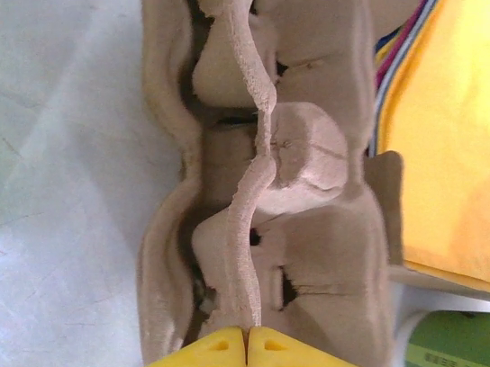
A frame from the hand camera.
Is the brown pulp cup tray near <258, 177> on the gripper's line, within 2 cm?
no
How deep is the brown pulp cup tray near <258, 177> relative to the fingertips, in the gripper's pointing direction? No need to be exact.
approximately 3 cm
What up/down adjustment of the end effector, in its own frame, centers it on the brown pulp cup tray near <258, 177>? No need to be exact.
up by 4 cm
